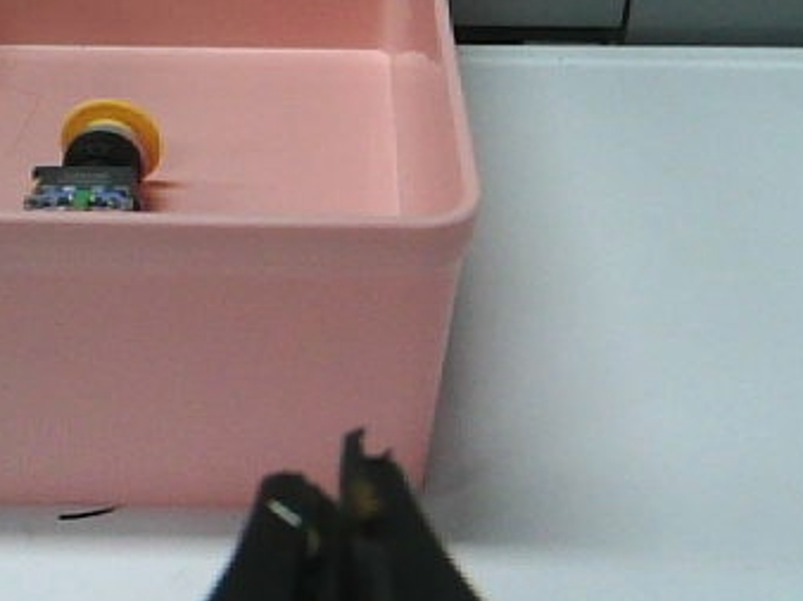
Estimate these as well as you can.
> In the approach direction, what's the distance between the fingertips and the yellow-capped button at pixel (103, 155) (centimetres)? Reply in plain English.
The approach-axis offset between the TCP and the yellow-capped button at pixel (103, 155) is 31 cm.
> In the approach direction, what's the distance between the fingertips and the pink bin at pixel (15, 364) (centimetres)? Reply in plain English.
The approach-axis offset between the TCP and the pink bin at pixel (15, 364) is 16 cm.
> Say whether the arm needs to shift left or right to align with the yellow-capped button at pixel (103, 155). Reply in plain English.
The yellow-capped button at pixel (103, 155) lies to the gripper's left.
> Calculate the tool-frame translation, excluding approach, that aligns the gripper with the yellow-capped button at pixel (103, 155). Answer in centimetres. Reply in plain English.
The in-plane displacement from the gripper axis to the yellow-capped button at pixel (103, 155) amounts to 8 cm left and 5 cm down.
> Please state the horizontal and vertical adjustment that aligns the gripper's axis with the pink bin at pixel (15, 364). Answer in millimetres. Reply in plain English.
To line the gripper up with the pink bin at pixel (15, 364) in its own frame, it should move 78 mm left and 61 mm down.
